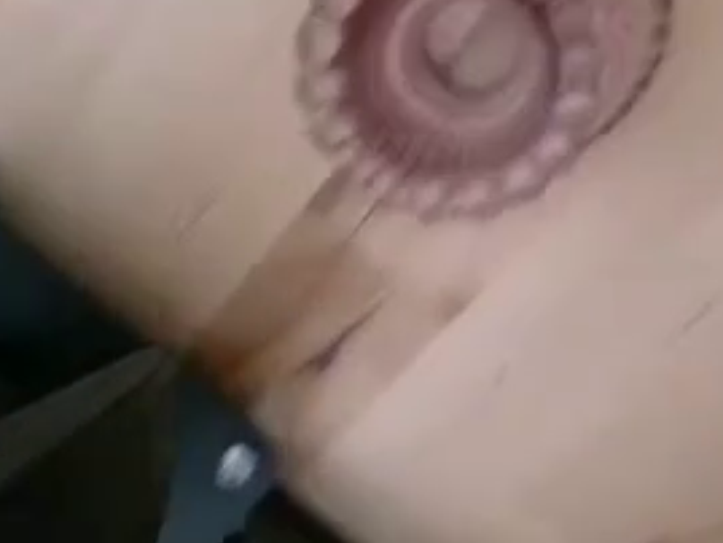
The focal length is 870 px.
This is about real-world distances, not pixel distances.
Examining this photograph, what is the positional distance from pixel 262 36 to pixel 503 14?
0.106 m

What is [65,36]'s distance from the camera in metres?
0.217

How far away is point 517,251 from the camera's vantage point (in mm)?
211

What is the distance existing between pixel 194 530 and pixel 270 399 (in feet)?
0.129

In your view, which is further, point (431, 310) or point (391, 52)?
point (431, 310)

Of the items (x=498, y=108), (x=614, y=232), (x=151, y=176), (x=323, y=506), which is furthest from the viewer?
(x=323, y=506)

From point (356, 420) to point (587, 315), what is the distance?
0.227 feet

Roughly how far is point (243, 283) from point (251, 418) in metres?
0.040

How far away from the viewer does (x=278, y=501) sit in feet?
0.812

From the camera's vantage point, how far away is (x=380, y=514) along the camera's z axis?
24.8 cm

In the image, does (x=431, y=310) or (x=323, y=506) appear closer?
(x=431, y=310)

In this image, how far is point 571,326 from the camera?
21.5cm

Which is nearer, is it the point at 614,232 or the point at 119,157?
the point at 614,232

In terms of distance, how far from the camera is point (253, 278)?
23.0cm

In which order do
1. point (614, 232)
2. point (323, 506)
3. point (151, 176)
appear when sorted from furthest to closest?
point (323, 506), point (151, 176), point (614, 232)

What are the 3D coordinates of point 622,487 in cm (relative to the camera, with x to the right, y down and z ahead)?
(6.9, 5.7, 22.9)

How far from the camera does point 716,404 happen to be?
0.702ft

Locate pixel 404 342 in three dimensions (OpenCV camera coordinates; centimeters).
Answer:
(1.2, 1.8, 22.7)

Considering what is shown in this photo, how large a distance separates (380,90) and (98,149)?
13.3 cm

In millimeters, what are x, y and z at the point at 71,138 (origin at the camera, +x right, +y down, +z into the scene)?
(-74, -34, 227)

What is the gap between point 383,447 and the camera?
0.240 m

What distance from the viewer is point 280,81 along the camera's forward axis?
0.209m

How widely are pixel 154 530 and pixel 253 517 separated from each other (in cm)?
14.5
